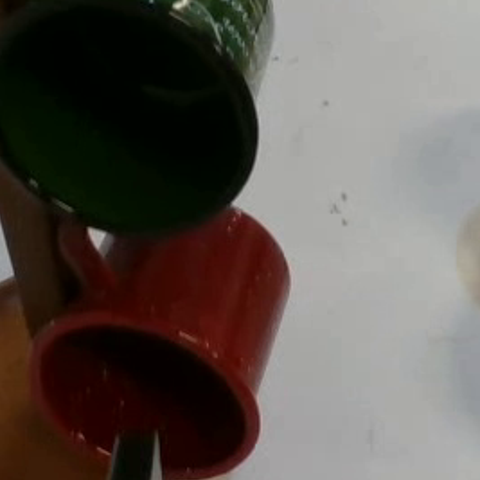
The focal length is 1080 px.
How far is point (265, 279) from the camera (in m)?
0.457
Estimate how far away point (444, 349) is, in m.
0.556
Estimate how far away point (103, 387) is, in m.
0.488
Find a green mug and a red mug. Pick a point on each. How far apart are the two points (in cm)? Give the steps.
Green mug: pixel (119, 81), depth ~ 40.3 cm
Red mug: pixel (171, 293), depth ~ 42.2 cm
Offset in the image plane ~ 8.2 cm
Depth offset = 42.2 - 40.3 = 1.9 cm
Total distance = sqrt(offset in the image plane**2 + depth offset**2) = sqrt(8.2**2 + 1.9**2) = 8.4 cm
